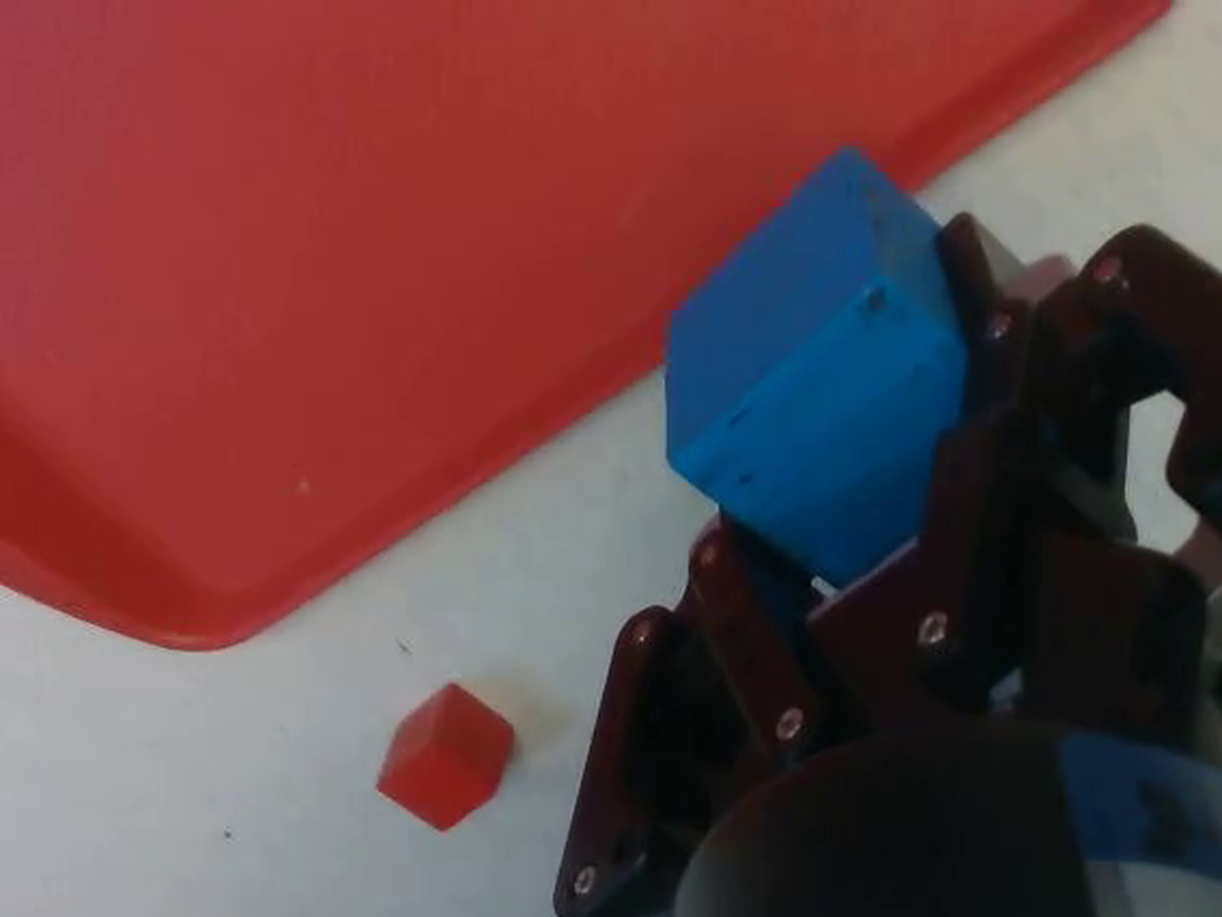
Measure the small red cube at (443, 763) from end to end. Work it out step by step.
Real size: about 4.0 cm
Opposite edges: (411, 812), (483, 704)
Size in the image = sqrt((483 - 411)^2 + (812 - 704)^2) = 130 px
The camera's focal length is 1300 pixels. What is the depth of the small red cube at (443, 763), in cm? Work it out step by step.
Distance = focal length * real size / size in the image = 1300 * 4.0 / 130 = 40.0 cm
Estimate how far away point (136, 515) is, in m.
0.393
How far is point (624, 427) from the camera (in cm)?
36.8
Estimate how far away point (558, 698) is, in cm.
42.6
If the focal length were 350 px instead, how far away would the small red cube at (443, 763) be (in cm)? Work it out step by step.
Distance = focal length * real size / size in the image = 350 * 4.0 / 130 = 10.8 cm
